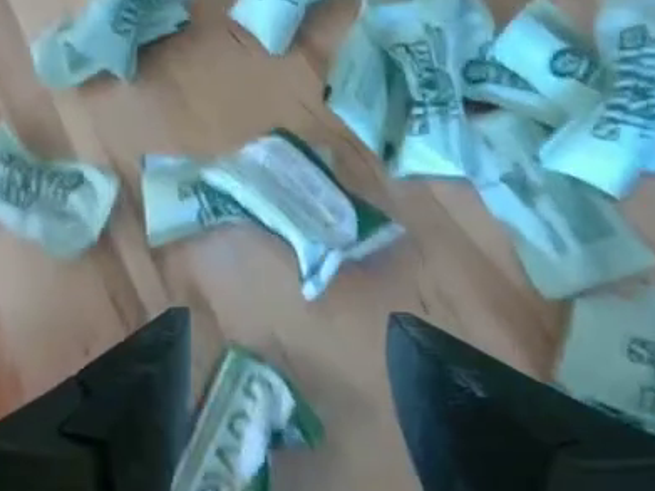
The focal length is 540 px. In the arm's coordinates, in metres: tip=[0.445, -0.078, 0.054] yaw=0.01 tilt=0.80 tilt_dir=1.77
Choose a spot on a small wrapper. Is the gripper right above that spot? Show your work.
Small wrapper: at (49, 198)
Where the gripper would land: (318, 385)
Offset right in the image ~ -0.087 m
Offset up in the image ~ 0.064 m
Image right, in the arm's axes = (cos(yaw), sin(yaw)) = (cos(0.01), sin(0.01)) = (1.000, 0.010)
Image up, in the arm's axes = (-sin(yaw), cos(yaw)) = (-0.010, 1.000)
Move = offset right * image right + offset up * image up = -0.087 * (1.000, 0.010) + 0.064 * (-0.010, 1.000) = (-0.088, 0.063) m
Goal = tip + move = (0.445, -0.078) + (-0.088, 0.063) = (0.357, -0.015) m
Length of the move = sqrt((-0.088)**2 + 0.063**2) = 0.108 m
Lined up (within 0.02 m)? 0.108 >= 0.02, so no
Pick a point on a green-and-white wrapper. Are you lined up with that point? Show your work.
Green-and-white wrapper: at (275, 176)
Where the gripper would land: (318, 385)
Offset right in the image ~ -0.008 m
Offset up in the image ~ 0.058 m
Image right, in the arm's axes = (cos(yaw), sin(yaw)) = (cos(0.01), sin(0.01)) = (1.000, 0.010)
Image up, in the arm's axes = (-sin(yaw), cos(yaw)) = (-0.010, 1.000)
Move = offset right * image right + offset up * image up = -0.008 * (1.000, 0.010) + 0.058 * (-0.010, 1.000) = (-0.009, 0.058) m
Goal = tip + move = (0.445, -0.078) + (-0.009, 0.058) = (0.436, -0.020) m
Length of the move = sqrt((-0.009)**2 + 0.058**2) = 0.059 m
Lined up (within 0.02 m)? 0.059 >= 0.02, so no
